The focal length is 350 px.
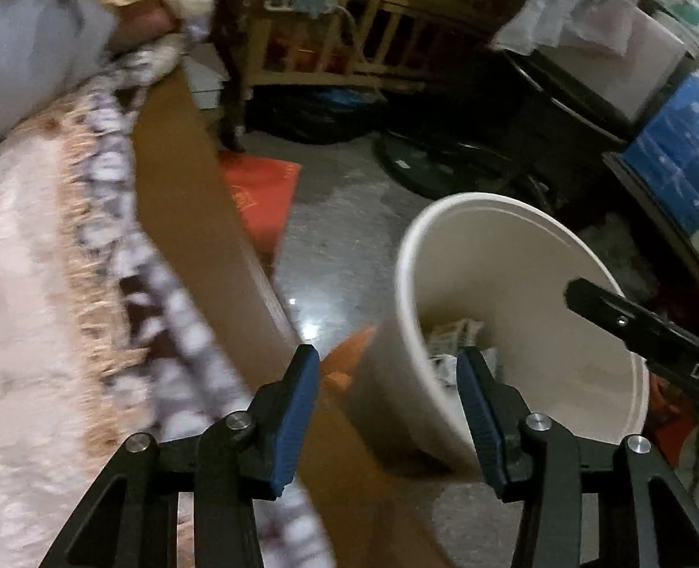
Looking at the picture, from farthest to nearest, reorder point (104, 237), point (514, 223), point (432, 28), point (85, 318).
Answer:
point (432, 28), point (514, 223), point (104, 237), point (85, 318)

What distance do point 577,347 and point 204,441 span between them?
1.280 feet

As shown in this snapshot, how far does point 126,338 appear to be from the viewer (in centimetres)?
14.8

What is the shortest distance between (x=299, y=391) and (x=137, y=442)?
0.050 meters

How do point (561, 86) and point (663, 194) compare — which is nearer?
point (663, 194)

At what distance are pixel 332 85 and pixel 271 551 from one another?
3.462ft

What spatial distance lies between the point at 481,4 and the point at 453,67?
25.8cm

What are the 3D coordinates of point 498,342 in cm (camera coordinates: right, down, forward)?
(19.7, 7.9, 43.7)

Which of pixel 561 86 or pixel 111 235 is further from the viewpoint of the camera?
pixel 561 86

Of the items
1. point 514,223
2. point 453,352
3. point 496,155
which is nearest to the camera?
point 514,223

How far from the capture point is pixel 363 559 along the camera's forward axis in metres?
0.127

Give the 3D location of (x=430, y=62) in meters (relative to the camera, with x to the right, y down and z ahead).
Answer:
(0.244, -0.715, 0.954)

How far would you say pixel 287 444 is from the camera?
0.267ft

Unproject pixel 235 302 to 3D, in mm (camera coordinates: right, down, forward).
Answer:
(-63, 10, 189)

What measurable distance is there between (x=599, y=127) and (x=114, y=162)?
0.999m

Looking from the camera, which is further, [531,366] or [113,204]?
[531,366]

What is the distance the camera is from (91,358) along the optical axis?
0.448 ft

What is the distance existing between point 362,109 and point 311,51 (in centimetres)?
25.6

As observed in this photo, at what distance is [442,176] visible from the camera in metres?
1.061

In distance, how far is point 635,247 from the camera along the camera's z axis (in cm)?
68.7

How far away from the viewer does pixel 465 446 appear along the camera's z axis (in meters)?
0.177

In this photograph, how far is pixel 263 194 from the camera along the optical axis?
2.360 ft

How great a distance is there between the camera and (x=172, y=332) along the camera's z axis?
5.94 inches
